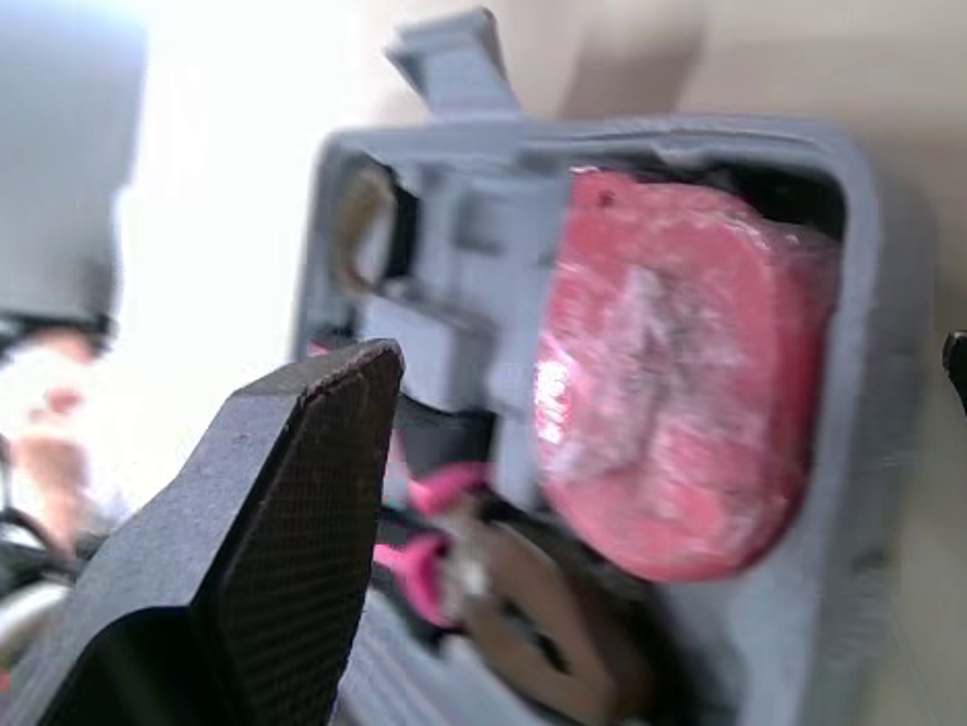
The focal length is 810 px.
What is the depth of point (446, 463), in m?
0.175
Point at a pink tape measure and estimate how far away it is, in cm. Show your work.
Pixel: (667, 403)
Opposite edges: (645, 579), (710, 188)
Size in pixels = sqrt((710 - 645)^2 + (579 - 188)^2) = 396 px
Real size ≈ 5.6 cm
Depth = focal length * real size / size in pixels = 810 * 5.6 / 396 = 11.5 cm
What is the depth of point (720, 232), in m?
0.105
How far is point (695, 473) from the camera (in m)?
0.106
